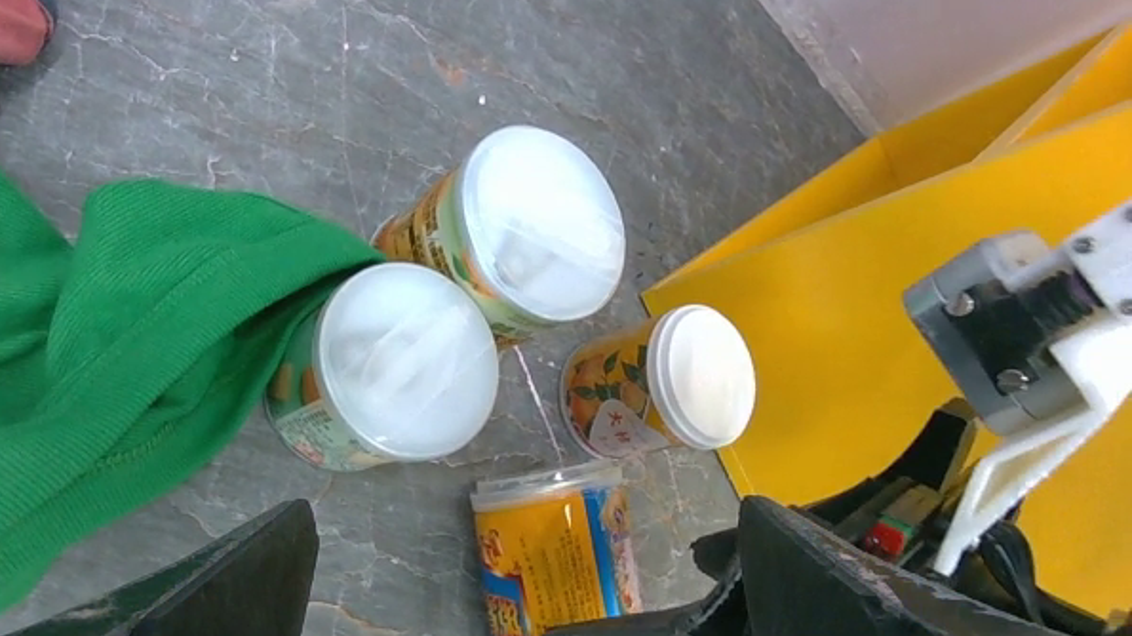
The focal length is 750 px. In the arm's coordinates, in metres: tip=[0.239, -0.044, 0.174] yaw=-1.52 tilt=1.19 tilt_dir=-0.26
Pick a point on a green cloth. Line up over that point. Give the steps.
Green cloth: at (88, 345)
Spot straight below the gripper: (259, 545)
Offset right in the image ≈ -0.066 m
Offset up in the image ≈ 0.057 m
Image right, in the arm's axes = (cos(yaw), sin(yaw)) = (cos(-1.52), sin(-1.52)) = (0.051, -0.999)
Image up, in the arm's axes = (-sin(yaw), cos(yaw)) = (0.999, 0.051)
Move = offset right × image right + offset up × image up = -0.066 × (0.051, -0.999) + 0.057 × (0.999, 0.051) = (0.054, 0.069) m
New position = tip + move = (0.239, -0.044) + (0.054, 0.069) = (0.293, 0.025) m
Length of the move = √(0.054² + 0.069²) = 0.088 m
Already lined up (within 0.02 m)? 0.088 ≥ 0.02, so no
